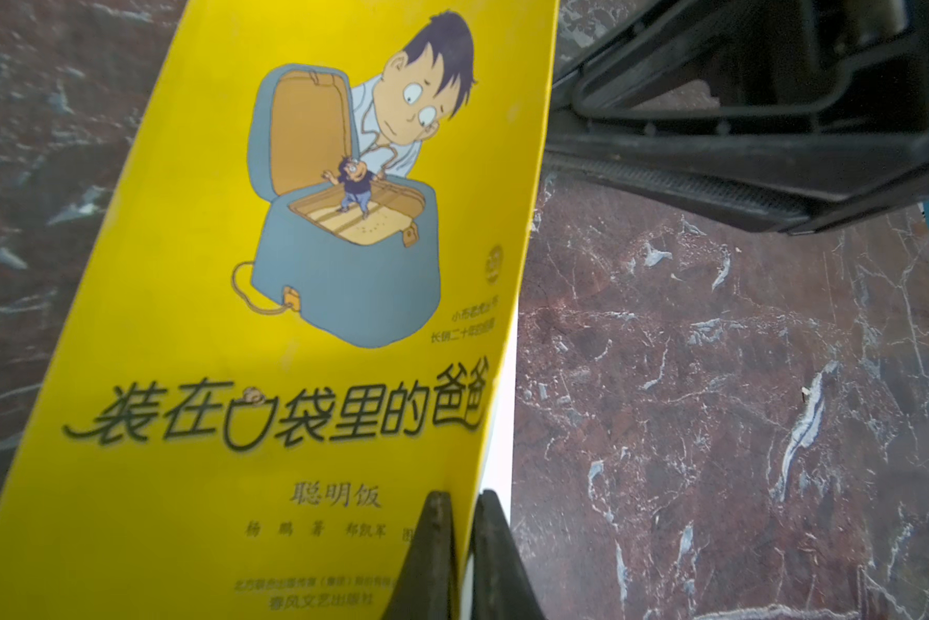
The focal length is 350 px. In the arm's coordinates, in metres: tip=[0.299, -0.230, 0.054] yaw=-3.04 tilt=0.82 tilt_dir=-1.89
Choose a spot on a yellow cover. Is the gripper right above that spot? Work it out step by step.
Yellow cover: pixel (264, 399)
Spot straight below the gripper: (414, 477)
Error right in the image ≈ -0.053 m
Error up in the image ≈ 0.026 m
Image right, in the arm's axes = (cos(yaw), sin(yaw)) = (cos(-3.04), sin(-3.04)) = (-0.995, -0.101)
Image up, in the arm's axes = (-sin(yaw), cos(yaw)) = (0.101, -0.995)
Move = error right × image right + error up × image up = -0.053 × (-0.995, -0.101) + 0.026 × (0.101, -0.995) = (0.055, -0.021) m
New position = tip + move = (0.299, -0.230) + (0.055, -0.021) = (0.354, -0.251) m
Distance to move = √(0.055² + (-0.021)²) = 0.059 m
Lined up (within 0.02 m)? 0.059 ≥ 0.02, so no
